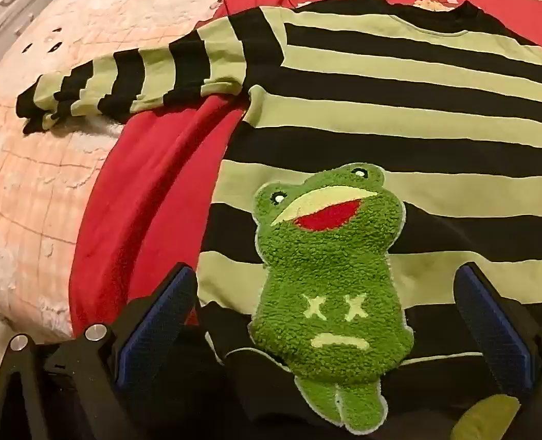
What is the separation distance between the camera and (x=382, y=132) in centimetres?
26.6

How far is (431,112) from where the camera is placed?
0.889 feet

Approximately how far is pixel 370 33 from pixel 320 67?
99mm

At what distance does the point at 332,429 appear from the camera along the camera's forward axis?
6.21 inches

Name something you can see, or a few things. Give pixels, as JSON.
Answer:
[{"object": "pale quilt", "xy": [16, 162]}]

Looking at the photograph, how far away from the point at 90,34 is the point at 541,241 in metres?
0.690

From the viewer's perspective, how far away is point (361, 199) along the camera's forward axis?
8.54 inches

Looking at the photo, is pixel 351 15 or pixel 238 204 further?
pixel 351 15

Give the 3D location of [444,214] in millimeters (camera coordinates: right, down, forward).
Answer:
(136, -2, 224)

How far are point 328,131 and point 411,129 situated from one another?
0.079m

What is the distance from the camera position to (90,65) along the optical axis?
1.152 ft

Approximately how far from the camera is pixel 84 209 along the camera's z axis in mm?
279

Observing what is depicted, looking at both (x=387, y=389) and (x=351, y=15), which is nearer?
(x=387, y=389)

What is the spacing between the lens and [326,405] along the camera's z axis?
175mm

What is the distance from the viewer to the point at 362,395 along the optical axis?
182 mm

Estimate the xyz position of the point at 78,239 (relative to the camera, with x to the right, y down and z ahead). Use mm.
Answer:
(-179, 23, 255)

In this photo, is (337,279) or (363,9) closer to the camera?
(337,279)

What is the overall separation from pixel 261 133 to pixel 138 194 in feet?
0.398
